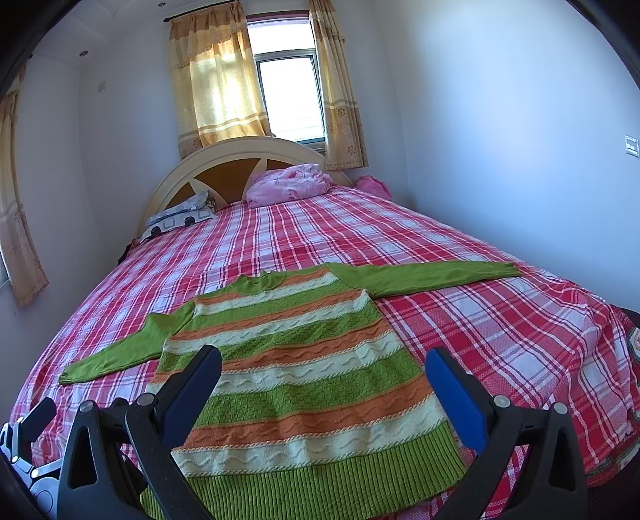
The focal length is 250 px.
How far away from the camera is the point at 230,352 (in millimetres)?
357

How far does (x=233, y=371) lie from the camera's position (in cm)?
32.2

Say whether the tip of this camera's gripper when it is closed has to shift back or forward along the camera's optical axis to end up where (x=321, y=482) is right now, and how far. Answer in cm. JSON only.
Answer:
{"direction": "forward", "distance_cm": 5.0}

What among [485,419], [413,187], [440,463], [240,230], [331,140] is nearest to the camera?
[485,419]

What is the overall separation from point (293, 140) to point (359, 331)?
1948 millimetres

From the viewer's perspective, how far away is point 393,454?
7.67 inches

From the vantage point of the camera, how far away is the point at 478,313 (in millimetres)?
352

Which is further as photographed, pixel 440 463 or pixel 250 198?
pixel 250 198

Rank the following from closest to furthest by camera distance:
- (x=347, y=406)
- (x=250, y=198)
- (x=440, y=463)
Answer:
(x=440, y=463) → (x=347, y=406) → (x=250, y=198)

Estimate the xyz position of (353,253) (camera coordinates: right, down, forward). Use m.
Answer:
(0.085, -0.057, 0.652)

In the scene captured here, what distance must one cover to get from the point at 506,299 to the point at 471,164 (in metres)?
1.436

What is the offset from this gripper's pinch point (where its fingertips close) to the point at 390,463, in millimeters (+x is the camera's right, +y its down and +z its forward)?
(69, 155, 57)

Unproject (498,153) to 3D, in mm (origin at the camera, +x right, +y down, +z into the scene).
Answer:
(1079, -736, 1067)

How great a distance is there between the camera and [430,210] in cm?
199.6

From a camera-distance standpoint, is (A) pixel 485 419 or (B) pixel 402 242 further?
(B) pixel 402 242

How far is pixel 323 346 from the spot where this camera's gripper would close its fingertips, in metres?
0.236

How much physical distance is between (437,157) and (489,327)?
5.960ft

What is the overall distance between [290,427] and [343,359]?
0.123 metres

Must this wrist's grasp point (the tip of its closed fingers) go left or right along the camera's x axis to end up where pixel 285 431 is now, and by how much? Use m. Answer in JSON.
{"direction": "left", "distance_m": 0.042}

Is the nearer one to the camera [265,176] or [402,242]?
[402,242]

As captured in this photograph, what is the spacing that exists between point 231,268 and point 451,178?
1.711 meters

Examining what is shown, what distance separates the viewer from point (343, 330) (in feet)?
1.240

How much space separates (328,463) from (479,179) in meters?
1.746

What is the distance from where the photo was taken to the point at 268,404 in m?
0.274

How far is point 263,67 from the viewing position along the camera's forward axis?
1.496 m

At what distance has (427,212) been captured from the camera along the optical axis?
2.037 meters

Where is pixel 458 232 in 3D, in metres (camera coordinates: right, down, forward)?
(0.474, -0.146, 0.749)
